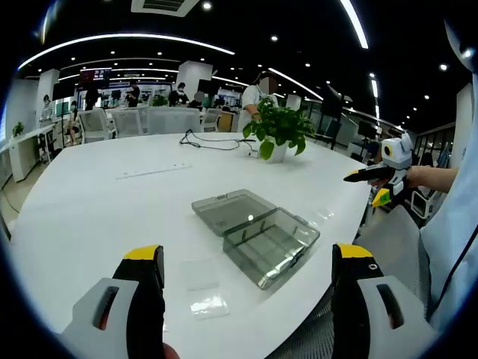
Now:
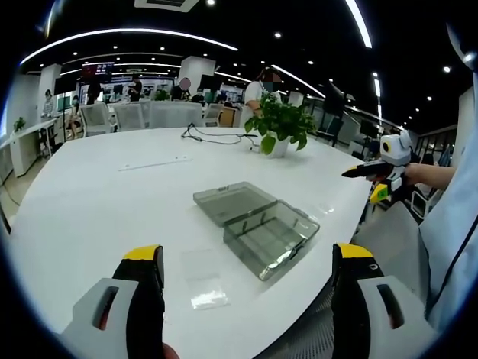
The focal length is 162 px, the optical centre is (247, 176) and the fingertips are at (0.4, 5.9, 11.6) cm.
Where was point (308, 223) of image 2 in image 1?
[307, 230]
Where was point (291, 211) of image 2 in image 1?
[290, 219]
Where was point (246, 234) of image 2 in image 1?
[245, 242]
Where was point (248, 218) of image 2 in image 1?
[247, 226]
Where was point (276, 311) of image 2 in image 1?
[275, 318]
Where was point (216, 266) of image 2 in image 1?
[215, 276]
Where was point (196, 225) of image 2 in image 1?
[195, 235]
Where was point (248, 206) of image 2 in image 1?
[247, 214]
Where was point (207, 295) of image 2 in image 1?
[207, 303]
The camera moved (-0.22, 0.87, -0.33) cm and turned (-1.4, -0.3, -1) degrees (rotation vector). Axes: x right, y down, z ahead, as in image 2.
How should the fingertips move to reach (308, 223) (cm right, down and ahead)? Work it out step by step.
Same point in image 1: (307, 230)
Lens distortion: small
Corrected for the turn = (307, 230) rotated by (1.4, 0.3, 1) degrees = (307, 227)
Parallax in y = 227 - 223 = 4 px, too small to triangulate
Estimated depth ~ 31.2 cm
Right of the camera ~ 12.8 cm
Down from the camera ~ 9.9 cm
Offset = (right, down, depth) - fingertips = (12.8, 9.9, 31.2) - (0.4, 5.9, 11.6) = (12.4, 4.0, 19.6) cm
Is that point where the fingertips would close? no
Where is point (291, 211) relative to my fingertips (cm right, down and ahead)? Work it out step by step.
Same point in image 1: (290, 219)
Lens distortion: small
Corrected for the turn = (290, 219) rotated by (1.4, 0.3, 1) degrees = (290, 216)
Parallax in y = 216 - 211 = 5 px, too small to triangulate
Estimated depth ~ 34.2 cm
Right of the camera ~ 9.8 cm
Down from the camera ~ 7.9 cm
Offset = (right, down, depth) - fingertips = (9.8, 7.9, 34.2) - (0.4, 5.9, 11.6) = (9.4, 2.0, 22.6) cm
Is that point where the fingertips would close? no
